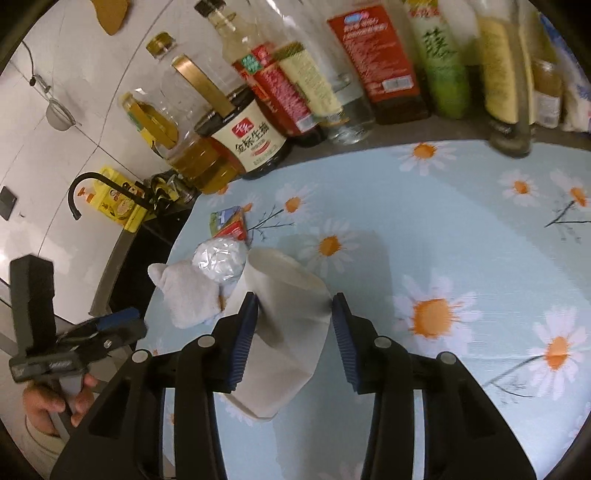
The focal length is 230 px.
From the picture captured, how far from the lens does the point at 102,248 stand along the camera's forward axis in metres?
0.59

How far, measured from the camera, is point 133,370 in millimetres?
57

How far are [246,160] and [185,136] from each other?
4.73 inches

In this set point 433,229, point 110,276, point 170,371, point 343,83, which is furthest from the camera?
point 110,276

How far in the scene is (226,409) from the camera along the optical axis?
163 mm

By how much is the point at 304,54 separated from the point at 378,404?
0.24 meters

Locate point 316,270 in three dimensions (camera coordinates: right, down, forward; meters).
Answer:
(0.019, 0.021, 0.190)

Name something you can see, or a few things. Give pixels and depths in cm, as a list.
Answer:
- white paper napkin (284,332): 11.7 cm

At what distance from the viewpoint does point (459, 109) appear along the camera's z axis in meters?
0.16

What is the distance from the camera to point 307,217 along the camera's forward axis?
0.743 ft

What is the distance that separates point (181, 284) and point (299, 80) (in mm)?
241

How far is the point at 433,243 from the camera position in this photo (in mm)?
143

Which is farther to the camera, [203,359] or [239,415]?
[239,415]

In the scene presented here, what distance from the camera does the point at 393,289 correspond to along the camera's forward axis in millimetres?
145

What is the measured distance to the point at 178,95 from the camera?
24.7 cm

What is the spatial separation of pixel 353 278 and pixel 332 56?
21.5 cm

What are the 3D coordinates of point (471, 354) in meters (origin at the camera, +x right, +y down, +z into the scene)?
(0.108, 0.066, 0.093)

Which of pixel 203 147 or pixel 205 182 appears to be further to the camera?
pixel 205 182
